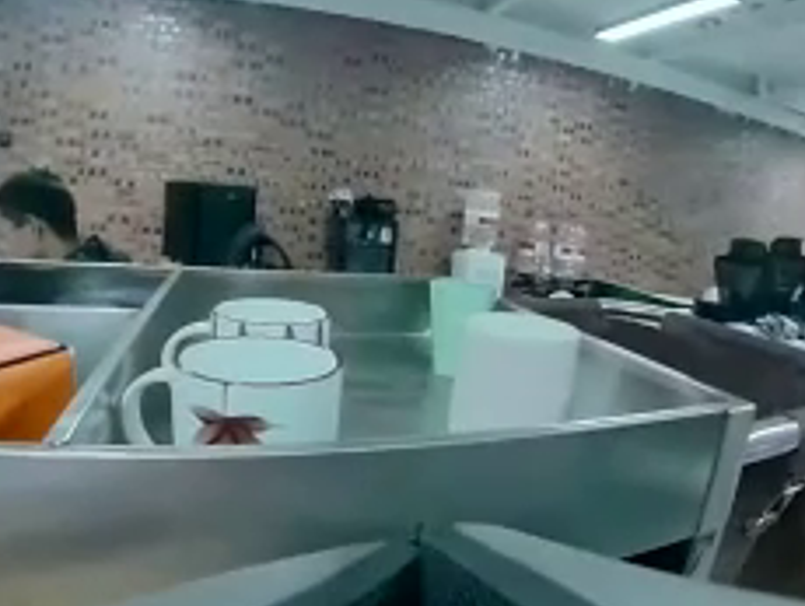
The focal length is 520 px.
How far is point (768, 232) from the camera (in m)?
5.256
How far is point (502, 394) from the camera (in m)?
0.336
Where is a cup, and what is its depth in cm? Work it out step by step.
Position in the image: (519, 362)
Endpoints: (460, 367), (573, 387)
Span in the image = √((573 - 460)² + (387 - 367)²) = 115 px
Actual span ≈ 7.7 cm
Depth = focal length · actual span / span in the image = 520 · 7.7 / 115 = 34.8 cm
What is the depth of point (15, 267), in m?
0.497
